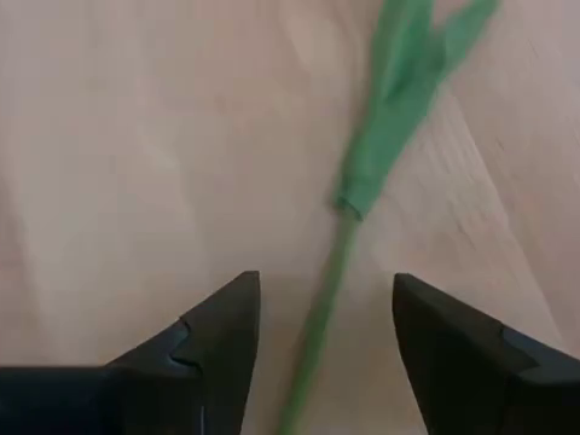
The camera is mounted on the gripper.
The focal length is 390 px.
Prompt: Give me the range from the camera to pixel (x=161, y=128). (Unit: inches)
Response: 4.7

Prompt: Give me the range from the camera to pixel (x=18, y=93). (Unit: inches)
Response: 4.7

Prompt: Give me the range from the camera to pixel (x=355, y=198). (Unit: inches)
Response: 4.6

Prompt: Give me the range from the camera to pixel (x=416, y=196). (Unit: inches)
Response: 4.9

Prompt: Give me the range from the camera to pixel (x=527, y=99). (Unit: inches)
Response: 5.3

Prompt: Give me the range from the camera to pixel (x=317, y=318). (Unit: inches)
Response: 4.4

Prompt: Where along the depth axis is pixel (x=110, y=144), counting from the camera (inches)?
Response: 4.6

